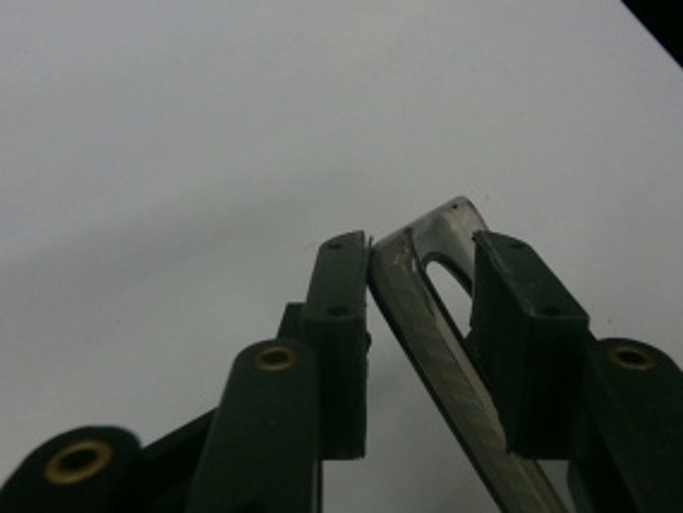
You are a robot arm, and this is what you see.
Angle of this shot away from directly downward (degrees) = 27°
